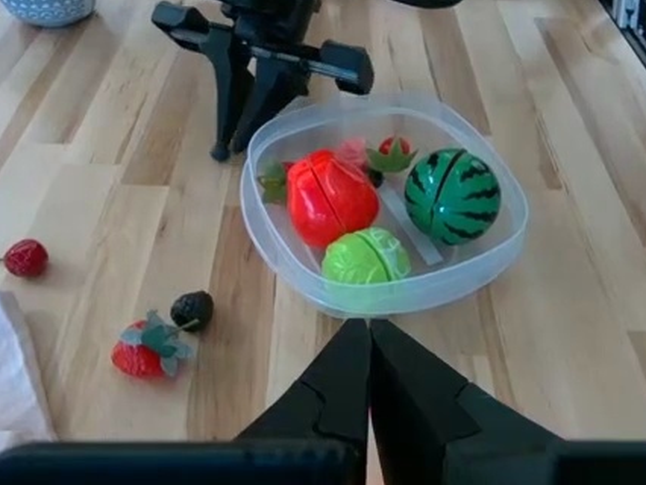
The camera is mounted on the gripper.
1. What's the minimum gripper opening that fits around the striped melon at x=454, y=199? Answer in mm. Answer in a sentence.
The width across the striped melon at x=454, y=199 works out to 60 mm.
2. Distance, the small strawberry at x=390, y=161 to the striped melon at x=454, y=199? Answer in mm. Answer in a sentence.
A string stretched from the small strawberry at x=390, y=161 to the striped melon at x=454, y=199 would measure 73 mm.
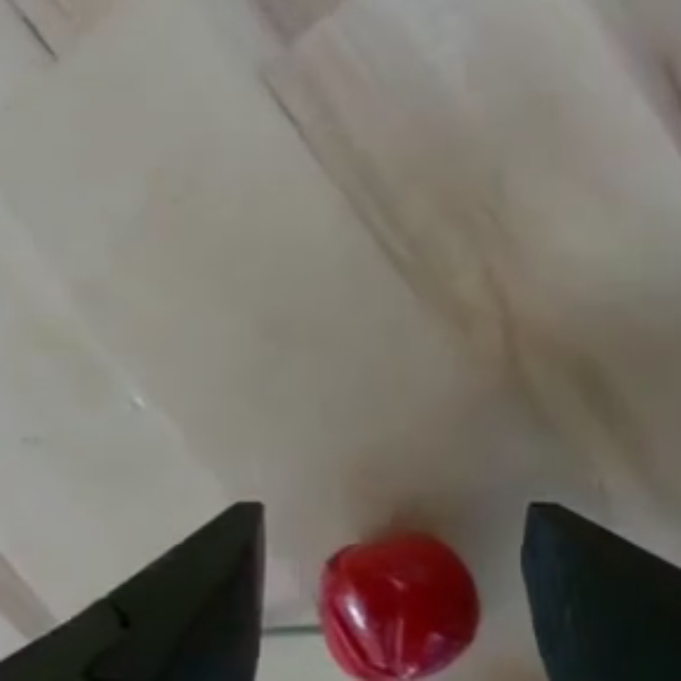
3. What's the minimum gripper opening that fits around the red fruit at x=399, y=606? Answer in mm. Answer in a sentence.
The width across the red fruit at x=399, y=606 works out to 25 mm.
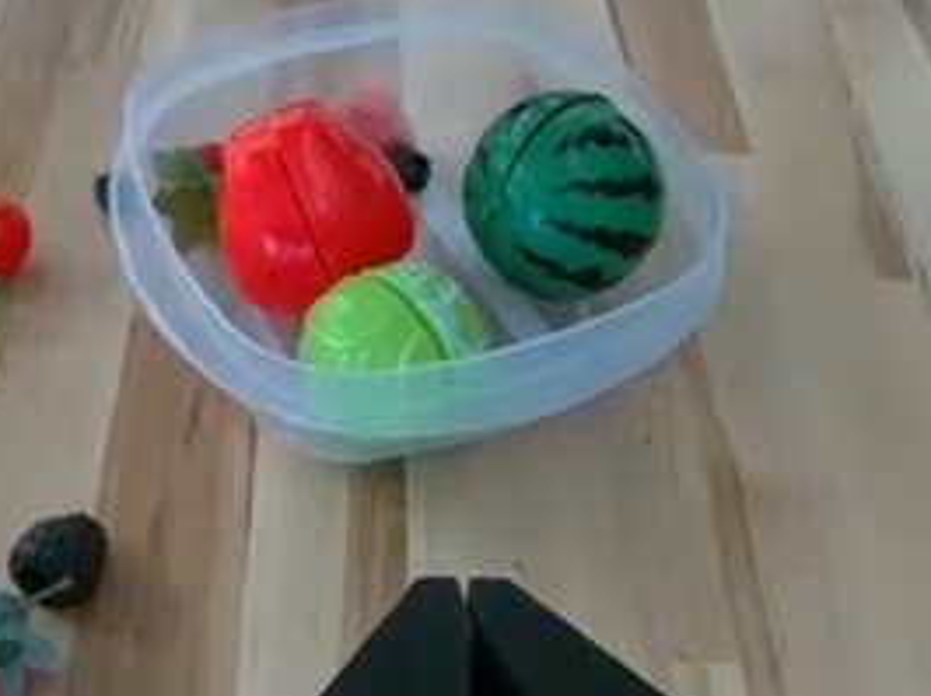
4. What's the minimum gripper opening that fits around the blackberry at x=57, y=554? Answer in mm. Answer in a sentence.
The width across the blackberry at x=57, y=554 works out to 25 mm.
